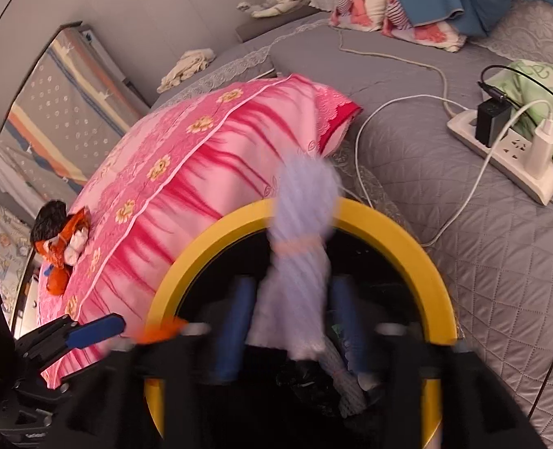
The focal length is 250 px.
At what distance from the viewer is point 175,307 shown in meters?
0.24

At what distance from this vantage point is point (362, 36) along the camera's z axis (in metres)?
0.74

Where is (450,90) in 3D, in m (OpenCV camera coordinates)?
(0.348, -0.273, 0.363)

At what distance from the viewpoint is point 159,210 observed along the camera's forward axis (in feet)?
0.93

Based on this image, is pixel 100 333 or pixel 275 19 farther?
pixel 275 19

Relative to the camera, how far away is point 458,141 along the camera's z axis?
291 mm

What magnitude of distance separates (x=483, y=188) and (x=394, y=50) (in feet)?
1.94

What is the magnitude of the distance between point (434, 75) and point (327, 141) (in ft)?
1.10

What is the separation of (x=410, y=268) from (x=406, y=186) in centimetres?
25.0

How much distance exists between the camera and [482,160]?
0.837 ft

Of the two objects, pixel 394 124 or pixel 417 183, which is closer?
pixel 417 183

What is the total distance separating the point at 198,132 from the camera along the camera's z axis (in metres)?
0.34

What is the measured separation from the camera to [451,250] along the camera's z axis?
0.870 ft

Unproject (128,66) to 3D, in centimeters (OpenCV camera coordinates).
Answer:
(-146.3, -149.4, 174.6)

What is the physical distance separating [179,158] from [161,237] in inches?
4.62

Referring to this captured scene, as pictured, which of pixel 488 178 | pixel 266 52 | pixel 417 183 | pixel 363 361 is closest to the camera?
pixel 363 361

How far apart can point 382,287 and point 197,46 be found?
247.3 cm

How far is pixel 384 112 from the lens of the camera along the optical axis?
1.319ft

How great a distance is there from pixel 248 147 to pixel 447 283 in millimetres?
325

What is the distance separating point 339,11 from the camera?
2.792 ft

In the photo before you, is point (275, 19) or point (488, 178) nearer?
point (488, 178)

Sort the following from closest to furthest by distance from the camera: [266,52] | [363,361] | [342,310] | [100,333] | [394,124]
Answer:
[363,361]
[342,310]
[100,333]
[394,124]
[266,52]

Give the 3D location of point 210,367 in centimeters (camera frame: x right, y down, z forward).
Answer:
(-2.1, 4.3, 6.5)
